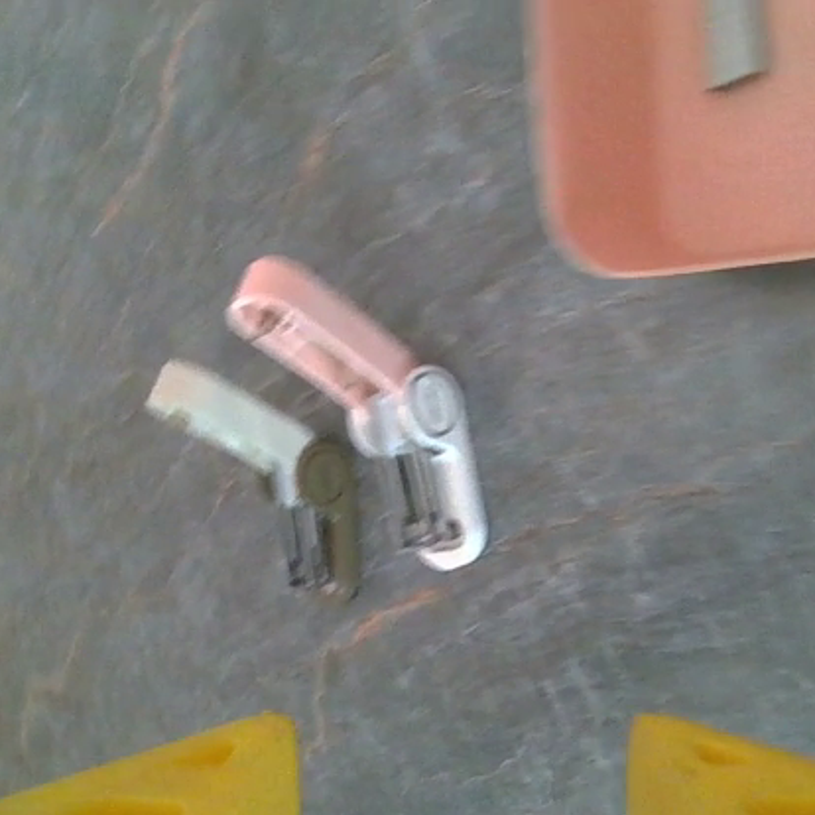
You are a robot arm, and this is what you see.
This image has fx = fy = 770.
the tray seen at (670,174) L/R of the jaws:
Right
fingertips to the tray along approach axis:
14.1 cm
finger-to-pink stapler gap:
15.3 cm
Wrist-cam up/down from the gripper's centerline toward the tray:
Up
